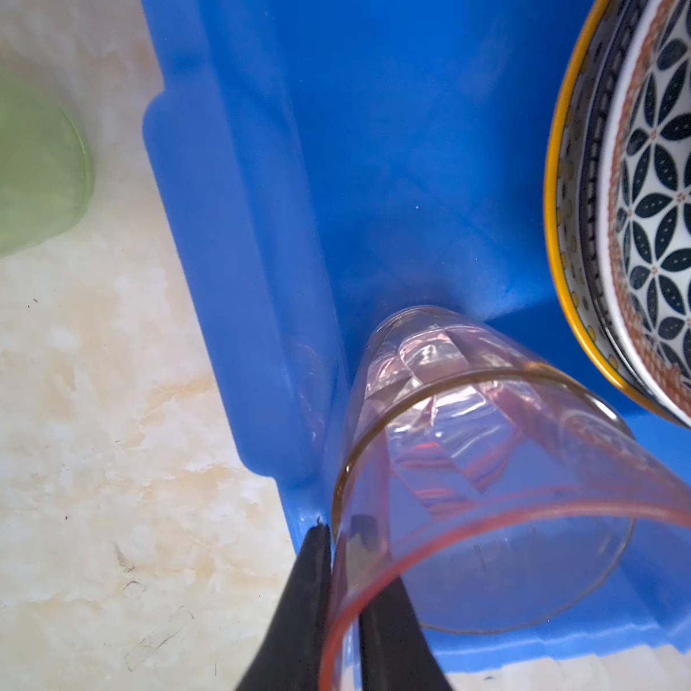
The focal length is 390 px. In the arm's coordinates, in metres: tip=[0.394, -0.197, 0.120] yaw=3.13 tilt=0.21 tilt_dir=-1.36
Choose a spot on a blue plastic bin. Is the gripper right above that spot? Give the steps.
Blue plastic bin: pixel (348, 125)
Going straight down, the gripper lands at: (346, 380)
Error right in the image ≈ 0.000 m
Error up in the image ≈ 0.110 m
Image right, in the arm's axes = (cos(yaw), sin(yaw)) = (cos(3.13), sin(3.13)) = (-1.000, 0.012)
Image up, in the arm's axes = (-sin(yaw), cos(yaw)) = (-0.012, -1.000)
Move = error right × image right + error up × image up = 0.000 × (-1.000, 0.012) + 0.110 × (-0.012, -1.000) = (-0.001, -0.110) m
Goal = tip + move = (0.394, -0.197) + (-0.001, -0.110) = (0.393, -0.307) m
Distance to move = √((-0.001)² + (-0.110)²) = 0.110 m
Lined up (within 0.02 m)? 0.110 ≥ 0.02, so no
